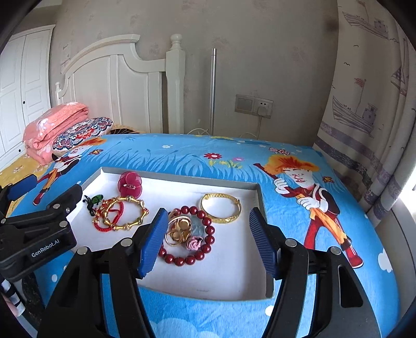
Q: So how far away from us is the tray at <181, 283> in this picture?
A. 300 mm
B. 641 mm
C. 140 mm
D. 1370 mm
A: C
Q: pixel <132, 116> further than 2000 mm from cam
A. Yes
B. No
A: B
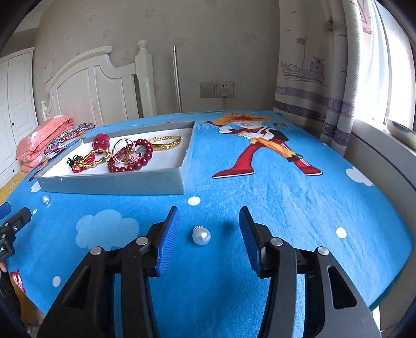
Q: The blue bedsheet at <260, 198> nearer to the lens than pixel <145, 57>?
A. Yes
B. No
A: A
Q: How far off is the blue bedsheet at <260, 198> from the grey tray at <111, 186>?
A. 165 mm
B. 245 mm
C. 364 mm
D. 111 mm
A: A
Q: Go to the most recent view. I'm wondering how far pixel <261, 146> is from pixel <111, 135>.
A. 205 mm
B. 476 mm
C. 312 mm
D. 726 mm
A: C
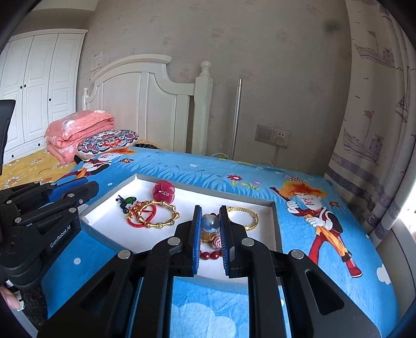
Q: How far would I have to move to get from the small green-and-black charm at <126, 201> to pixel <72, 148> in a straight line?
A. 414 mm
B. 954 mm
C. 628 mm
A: B
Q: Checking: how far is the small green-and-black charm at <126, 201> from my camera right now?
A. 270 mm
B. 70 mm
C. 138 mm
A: A
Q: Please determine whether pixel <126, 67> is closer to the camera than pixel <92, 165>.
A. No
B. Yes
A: A
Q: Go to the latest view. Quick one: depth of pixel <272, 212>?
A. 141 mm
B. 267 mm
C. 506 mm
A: B
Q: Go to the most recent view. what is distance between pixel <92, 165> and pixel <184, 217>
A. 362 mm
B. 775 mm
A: A
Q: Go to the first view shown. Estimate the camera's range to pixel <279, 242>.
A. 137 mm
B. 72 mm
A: B
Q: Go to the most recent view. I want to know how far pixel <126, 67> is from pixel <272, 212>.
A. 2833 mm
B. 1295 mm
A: B
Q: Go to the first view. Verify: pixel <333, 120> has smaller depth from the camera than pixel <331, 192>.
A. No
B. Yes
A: A
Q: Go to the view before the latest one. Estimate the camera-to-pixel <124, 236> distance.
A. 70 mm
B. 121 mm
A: B
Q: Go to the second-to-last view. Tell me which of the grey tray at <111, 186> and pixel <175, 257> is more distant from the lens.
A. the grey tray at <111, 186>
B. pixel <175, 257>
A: A
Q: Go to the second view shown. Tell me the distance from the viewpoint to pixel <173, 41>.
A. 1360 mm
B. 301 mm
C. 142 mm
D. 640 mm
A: D
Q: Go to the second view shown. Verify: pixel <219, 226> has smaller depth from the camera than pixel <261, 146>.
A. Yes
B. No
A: A
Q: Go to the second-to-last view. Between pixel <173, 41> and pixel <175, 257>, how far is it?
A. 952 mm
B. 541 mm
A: A
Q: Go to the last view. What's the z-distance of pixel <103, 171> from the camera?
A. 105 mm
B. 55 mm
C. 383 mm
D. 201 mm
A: C
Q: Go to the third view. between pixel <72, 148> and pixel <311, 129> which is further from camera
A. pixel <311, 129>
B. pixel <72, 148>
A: B
